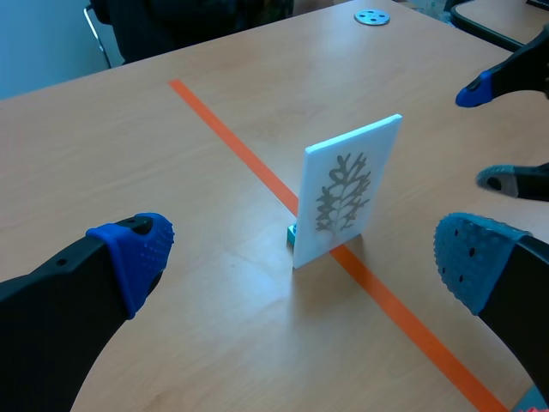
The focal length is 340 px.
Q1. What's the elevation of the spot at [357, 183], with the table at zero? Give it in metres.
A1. 0.091 m

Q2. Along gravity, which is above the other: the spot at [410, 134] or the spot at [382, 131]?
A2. The spot at [382, 131]

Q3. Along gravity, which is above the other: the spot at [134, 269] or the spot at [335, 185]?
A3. The spot at [134, 269]

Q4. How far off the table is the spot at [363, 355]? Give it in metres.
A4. 0.000 m

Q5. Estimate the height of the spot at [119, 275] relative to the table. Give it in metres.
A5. 0.218 m

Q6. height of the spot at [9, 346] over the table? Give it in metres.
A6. 0.234 m

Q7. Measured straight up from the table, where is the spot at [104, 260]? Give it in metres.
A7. 0.224 m

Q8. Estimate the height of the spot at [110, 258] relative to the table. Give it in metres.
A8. 0.223 m

